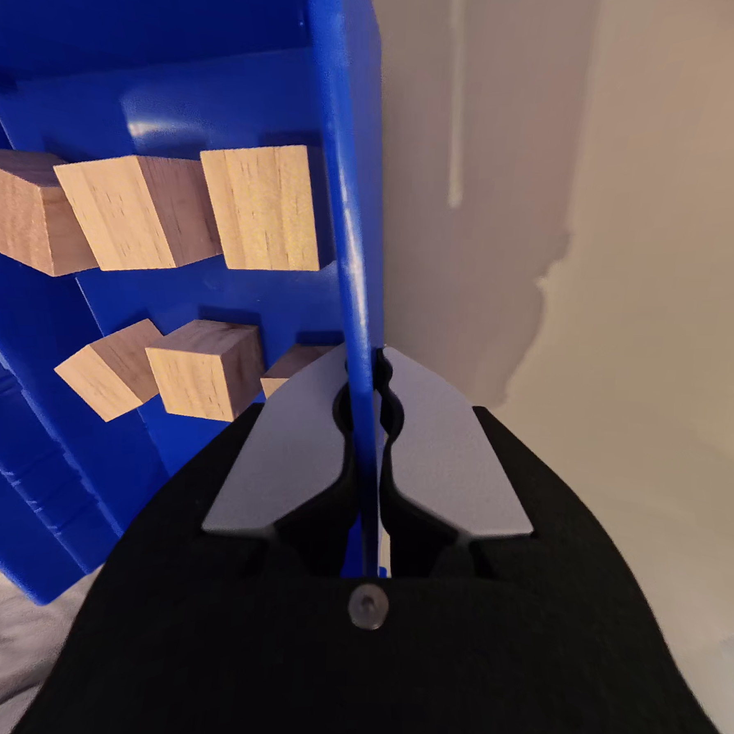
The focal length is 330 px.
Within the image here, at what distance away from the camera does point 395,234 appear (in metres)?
0.185

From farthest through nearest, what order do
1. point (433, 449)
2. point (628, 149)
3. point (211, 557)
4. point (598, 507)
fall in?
point (598, 507), point (628, 149), point (433, 449), point (211, 557)

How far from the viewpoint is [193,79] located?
0.440 ft

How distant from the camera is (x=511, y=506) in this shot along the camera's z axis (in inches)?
2.61

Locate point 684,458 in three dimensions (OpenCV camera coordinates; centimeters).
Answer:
(19.3, 5.6, 19.7)

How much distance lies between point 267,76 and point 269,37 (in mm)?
13

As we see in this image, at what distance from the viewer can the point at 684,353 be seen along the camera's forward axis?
171 millimetres

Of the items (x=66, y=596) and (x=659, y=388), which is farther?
(x=66, y=596)

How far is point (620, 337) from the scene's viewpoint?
0.580 ft

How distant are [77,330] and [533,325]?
10.40 inches

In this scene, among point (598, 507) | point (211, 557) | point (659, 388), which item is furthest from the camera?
point (598, 507)

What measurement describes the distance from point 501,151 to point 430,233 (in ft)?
0.153

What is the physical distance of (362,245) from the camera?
0.242 ft

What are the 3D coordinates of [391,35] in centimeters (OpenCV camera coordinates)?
(1.1, -14.5, 15.0)

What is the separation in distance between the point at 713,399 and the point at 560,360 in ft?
0.262

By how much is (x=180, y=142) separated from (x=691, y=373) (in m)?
0.274

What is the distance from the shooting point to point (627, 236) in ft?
0.511

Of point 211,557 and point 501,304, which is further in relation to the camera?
point 501,304

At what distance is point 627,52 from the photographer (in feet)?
0.429

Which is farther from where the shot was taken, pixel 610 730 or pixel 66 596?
pixel 66 596

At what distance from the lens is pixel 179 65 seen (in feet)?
0.437

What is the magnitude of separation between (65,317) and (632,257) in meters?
0.301

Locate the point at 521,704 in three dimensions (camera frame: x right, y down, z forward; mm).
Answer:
(19, 41, 39)
